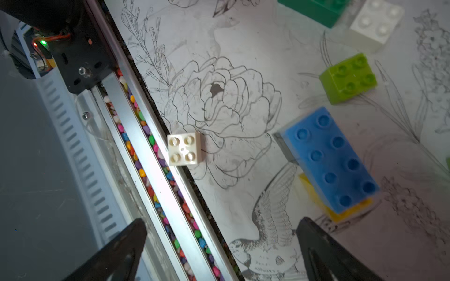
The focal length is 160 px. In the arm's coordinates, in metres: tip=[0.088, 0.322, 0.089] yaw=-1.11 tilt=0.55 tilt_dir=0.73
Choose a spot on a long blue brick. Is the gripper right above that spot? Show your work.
Long blue brick: at (331, 160)
Going straight down, the gripper lands at: (234, 191)
Error right in the image ~ 0.071 m
Error up in the image ~ 0.036 m
Image right, in the arm's axes = (cos(yaw), sin(yaw)) = (cos(-1.11), sin(-1.11)) = (0.445, -0.896)
Image up, in the arm's axes = (-sin(yaw), cos(yaw)) = (0.896, 0.445)
Move = error right * image right + error up * image up = 0.071 * (0.445, -0.896) + 0.036 * (0.896, 0.445) = (0.064, -0.048) m
Goal = tip + move = (0.088, 0.322) + (0.064, -0.048) = (0.152, 0.274) m
Length of the move = sqrt(0.064**2 + (-0.048)**2) = 0.080 m
Lined up (within 0.02 m)? 0.080 >= 0.02, so no
